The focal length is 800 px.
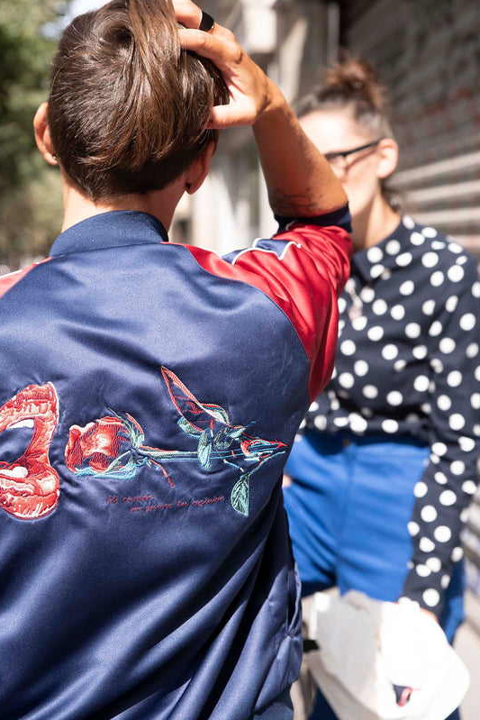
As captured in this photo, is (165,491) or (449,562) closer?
(165,491)

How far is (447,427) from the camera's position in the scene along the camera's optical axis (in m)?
2.05

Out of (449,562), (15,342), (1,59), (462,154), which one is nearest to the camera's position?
(15,342)

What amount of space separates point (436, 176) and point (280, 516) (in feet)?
12.4

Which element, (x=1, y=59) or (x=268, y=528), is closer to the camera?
(x=268, y=528)

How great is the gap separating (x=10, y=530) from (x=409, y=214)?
1927mm

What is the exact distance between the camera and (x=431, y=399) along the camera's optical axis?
2129mm

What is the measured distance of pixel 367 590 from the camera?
2.23 meters

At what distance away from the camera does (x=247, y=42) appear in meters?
8.46

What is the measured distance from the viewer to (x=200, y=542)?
1157 millimetres

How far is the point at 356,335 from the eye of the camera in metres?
2.22

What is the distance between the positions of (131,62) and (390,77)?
15.7ft

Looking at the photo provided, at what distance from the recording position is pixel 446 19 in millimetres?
4457

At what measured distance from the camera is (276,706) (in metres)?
1.38

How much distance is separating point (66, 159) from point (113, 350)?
327 mm

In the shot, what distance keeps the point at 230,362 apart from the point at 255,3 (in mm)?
8293

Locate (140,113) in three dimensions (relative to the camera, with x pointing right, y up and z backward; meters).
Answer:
(-0.14, 0.35, -1.12)

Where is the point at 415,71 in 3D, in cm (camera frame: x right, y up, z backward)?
(110, 181, -500)

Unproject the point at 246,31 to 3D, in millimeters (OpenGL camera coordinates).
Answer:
(67, 3474, -8373)

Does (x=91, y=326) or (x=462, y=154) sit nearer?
(x=91, y=326)

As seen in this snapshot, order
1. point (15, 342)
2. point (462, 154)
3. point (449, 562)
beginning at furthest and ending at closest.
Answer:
1. point (462, 154)
2. point (449, 562)
3. point (15, 342)

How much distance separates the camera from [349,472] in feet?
7.47

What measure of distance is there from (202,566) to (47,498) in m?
0.25
